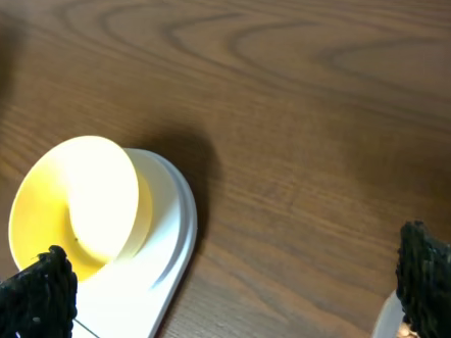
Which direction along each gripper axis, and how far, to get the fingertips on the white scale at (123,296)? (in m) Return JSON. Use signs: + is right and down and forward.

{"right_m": -0.083, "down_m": 0.149, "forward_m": 0.125}

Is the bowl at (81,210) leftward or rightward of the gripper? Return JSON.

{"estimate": "left"}

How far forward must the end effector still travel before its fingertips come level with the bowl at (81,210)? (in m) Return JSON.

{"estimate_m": 0.177}

